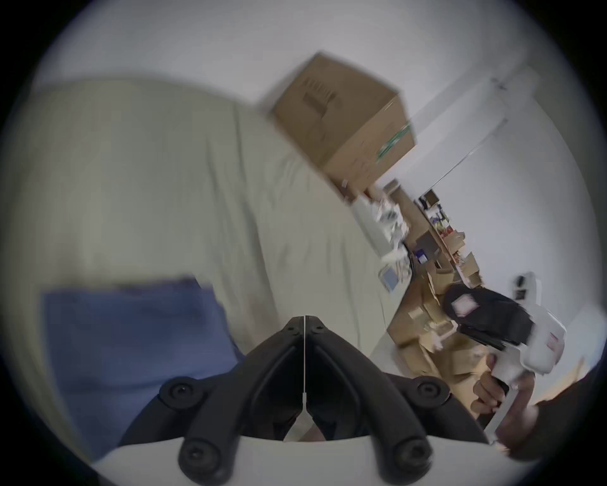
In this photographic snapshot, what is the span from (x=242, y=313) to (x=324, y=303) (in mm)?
160

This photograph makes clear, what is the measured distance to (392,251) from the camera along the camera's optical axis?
63.1 centimetres

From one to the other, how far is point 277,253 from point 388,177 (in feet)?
8.495

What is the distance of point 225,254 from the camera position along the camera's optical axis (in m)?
0.232

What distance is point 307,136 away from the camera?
2.477 feet

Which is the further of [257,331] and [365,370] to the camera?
[257,331]

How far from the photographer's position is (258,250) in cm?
27.7

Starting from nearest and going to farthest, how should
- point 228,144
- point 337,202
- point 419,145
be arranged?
point 228,144
point 337,202
point 419,145

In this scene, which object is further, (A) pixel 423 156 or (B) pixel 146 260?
(A) pixel 423 156

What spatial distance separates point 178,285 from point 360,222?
2.242ft

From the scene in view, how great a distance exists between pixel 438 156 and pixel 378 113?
9.031 feet

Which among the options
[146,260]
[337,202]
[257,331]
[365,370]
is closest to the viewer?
[365,370]

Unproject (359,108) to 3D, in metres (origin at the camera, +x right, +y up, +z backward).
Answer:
(0.229, 0.561, -0.583)

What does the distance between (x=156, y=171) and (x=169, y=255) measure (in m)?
0.153

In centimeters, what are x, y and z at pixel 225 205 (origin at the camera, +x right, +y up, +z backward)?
(-13.1, 6.4, -27.8)

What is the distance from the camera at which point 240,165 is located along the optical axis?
0.370 meters

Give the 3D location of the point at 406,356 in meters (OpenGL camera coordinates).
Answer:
(0.937, -1.027, -1.255)

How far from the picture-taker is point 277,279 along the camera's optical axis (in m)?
0.273

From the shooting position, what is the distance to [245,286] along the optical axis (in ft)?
0.745

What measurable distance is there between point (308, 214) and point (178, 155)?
33.2 cm

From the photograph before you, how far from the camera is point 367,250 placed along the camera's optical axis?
61.4 cm

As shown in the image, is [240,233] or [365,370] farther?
[240,233]

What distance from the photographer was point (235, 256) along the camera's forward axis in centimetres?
24.3
